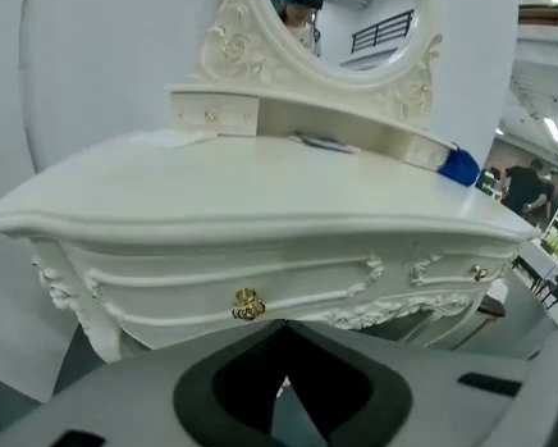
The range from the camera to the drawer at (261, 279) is 0.160 m.
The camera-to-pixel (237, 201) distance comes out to 0.146 m.
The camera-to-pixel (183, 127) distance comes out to 0.335 m.
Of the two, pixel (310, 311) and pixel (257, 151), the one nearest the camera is pixel (310, 311).
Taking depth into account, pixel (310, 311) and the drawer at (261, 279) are 0.091 m apart.
